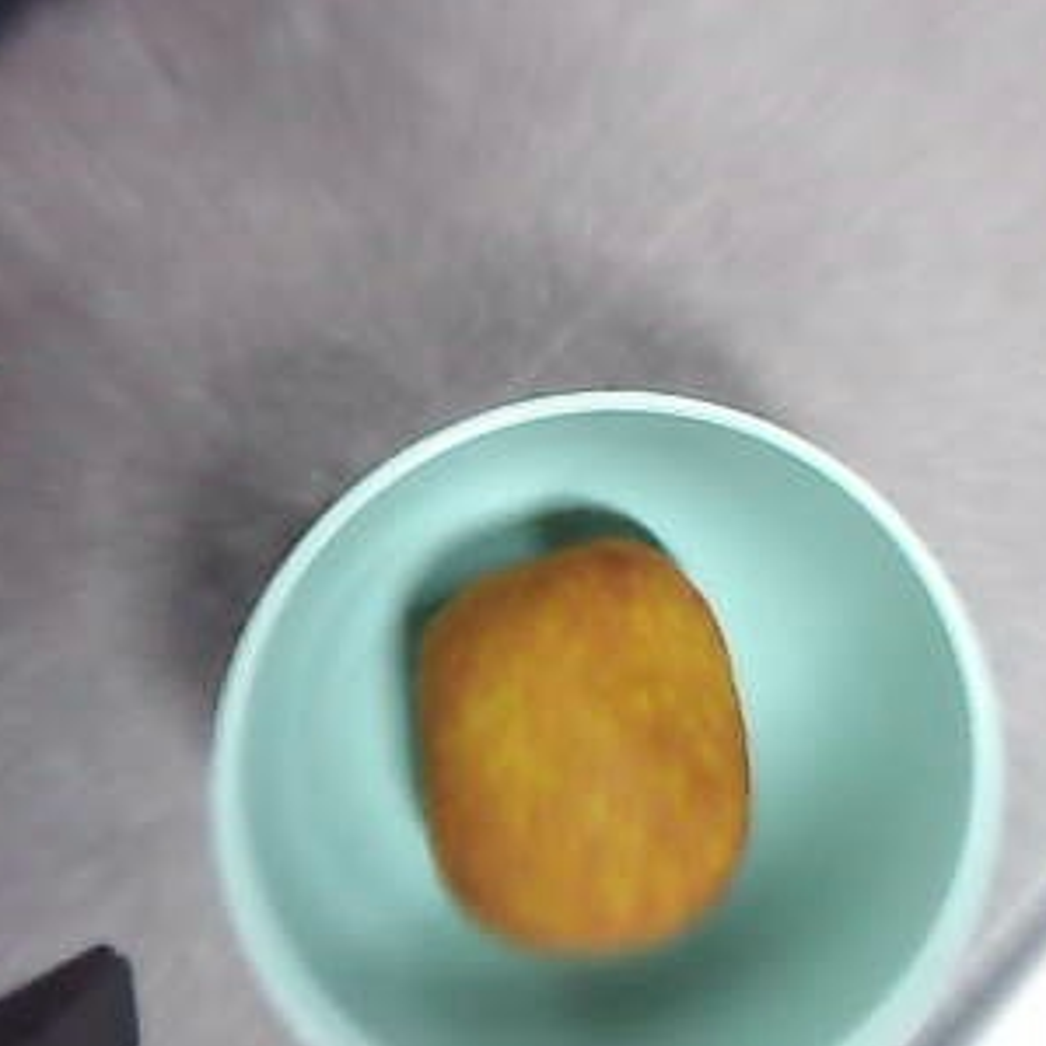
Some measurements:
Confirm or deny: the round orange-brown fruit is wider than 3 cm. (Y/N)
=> Y
